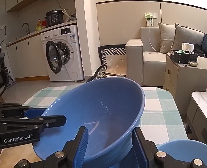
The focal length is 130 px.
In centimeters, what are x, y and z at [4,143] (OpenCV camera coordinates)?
(-10.5, 5.7, 9.3)

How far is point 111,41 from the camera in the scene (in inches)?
82.55

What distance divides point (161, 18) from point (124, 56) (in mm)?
929

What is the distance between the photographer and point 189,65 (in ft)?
2.297

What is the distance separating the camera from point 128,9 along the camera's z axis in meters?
1.782

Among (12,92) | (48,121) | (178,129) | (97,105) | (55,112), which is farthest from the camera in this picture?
(12,92)

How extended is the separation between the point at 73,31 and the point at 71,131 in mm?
1629

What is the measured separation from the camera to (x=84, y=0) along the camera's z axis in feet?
4.762

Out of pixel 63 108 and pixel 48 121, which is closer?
pixel 48 121

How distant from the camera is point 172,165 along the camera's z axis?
5.7 cm

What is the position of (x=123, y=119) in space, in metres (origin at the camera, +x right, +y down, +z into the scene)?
(0.032, 0.057, 0.202)

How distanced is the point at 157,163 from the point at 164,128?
312 mm

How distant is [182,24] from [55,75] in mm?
2223

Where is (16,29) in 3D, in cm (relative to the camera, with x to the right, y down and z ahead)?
(-201.0, -132.6, 227.7)

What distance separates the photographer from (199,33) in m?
1.188

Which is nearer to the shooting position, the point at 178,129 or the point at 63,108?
the point at 63,108

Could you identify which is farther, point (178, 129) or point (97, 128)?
point (178, 129)

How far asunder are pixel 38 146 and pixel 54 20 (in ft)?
6.541

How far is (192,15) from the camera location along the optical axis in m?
1.490

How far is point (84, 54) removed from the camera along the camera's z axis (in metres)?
1.752

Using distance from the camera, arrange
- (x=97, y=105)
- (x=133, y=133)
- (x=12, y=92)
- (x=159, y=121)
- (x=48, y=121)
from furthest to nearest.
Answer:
(x=12, y=92)
(x=159, y=121)
(x=97, y=105)
(x=48, y=121)
(x=133, y=133)

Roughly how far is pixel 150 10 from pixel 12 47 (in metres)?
2.631

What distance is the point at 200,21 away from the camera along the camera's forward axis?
4.844ft
